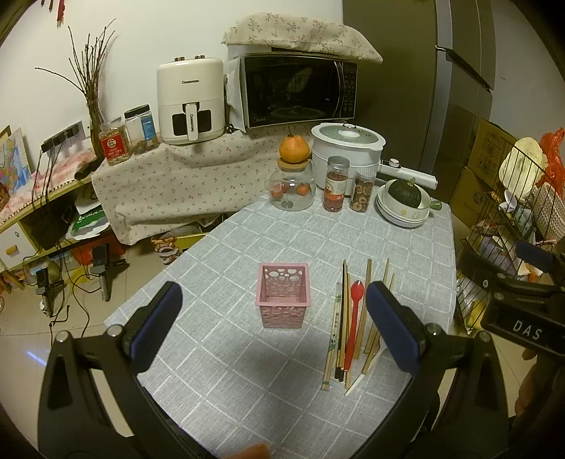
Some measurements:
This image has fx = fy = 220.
Input: Which sits further from the lens, the point at (157, 302) or the point at (142, 205)?
Output: Between the point at (142, 205) and the point at (157, 302), the greater distance from the camera belongs to the point at (142, 205).
Input: what is distance between the point at (142, 205) and the point at (403, 279)
[cm]
Output: The 3D distance between the point at (142, 205) and the point at (403, 279) comes to 81.1 cm.
Input: Give me the range from the camera to the point at (255, 361). [cm]
Output: From where the picture was taken, the point at (255, 361) is about 30.1 cm away.
Input: Estimate depth: the point at (403, 279). [cm]
Output: Measured from the camera, the point at (403, 279) is 40.5 cm away.
Input: In terms of distance to the camera, which is greater: the point at (206, 379) or the point at (236, 68)?
Output: Of the two, the point at (206, 379) and the point at (236, 68), the farther is the point at (236, 68).
Input: I need to know if the point at (244, 75) is closer than 20 cm to the camera.
Output: No.
